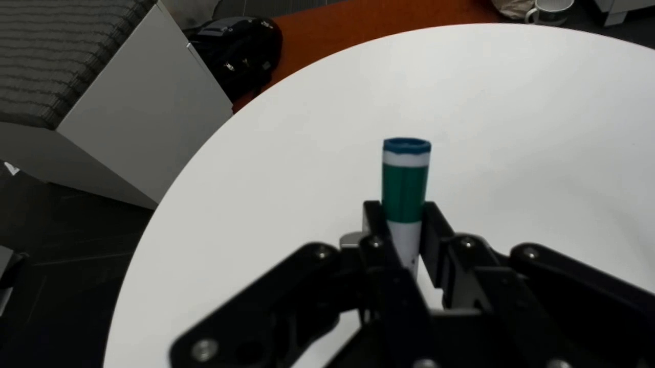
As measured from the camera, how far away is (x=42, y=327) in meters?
0.688

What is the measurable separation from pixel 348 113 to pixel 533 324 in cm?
34.5

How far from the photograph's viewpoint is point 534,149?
334 mm

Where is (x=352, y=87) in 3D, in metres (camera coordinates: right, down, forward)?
(0.025, -0.110, 0.425)

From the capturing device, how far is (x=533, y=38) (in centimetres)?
39.4

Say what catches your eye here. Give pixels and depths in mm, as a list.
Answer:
- marker (405,186): 152 mm

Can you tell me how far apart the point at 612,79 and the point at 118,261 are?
1347mm

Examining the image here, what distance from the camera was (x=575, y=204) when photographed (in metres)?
0.301

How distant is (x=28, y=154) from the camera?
1.097 meters

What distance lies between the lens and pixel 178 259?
366mm

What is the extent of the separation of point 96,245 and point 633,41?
6.023 feet

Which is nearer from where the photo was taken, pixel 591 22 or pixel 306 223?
pixel 306 223

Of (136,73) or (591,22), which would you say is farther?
(591,22)

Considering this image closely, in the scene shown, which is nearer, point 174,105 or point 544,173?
point 544,173

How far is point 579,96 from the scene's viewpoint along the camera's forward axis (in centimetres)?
34.8

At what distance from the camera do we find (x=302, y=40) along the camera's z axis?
1535mm

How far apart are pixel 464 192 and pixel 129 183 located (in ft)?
3.224

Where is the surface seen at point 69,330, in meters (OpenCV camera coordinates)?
(-0.461, 0.258, 0.665)
